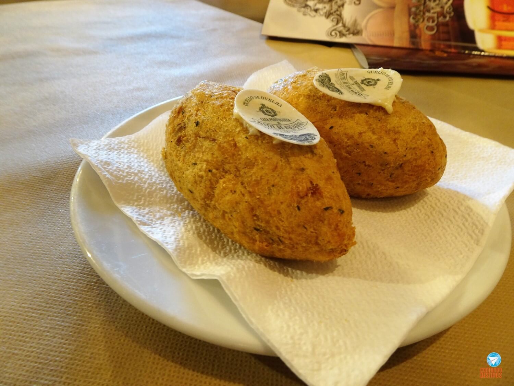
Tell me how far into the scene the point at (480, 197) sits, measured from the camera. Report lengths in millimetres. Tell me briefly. The point at (480, 197) is at a depth of 251 mm.
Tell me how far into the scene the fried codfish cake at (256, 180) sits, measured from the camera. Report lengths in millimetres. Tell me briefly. The fried codfish cake at (256, 180) is at a depth of 205 mm.
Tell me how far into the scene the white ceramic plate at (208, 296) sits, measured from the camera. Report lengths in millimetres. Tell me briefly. The white ceramic plate at (208, 296) is at a depth of 192 mm.
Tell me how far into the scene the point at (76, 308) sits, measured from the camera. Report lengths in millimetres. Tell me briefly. The point at (76, 308) is at a depth of 210 mm.
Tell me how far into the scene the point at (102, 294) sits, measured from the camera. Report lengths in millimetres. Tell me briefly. The point at (102, 294) is at a depth of 216 mm.
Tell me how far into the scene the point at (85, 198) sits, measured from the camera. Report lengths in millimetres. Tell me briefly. The point at (85, 198) is at a depth of 223 mm.
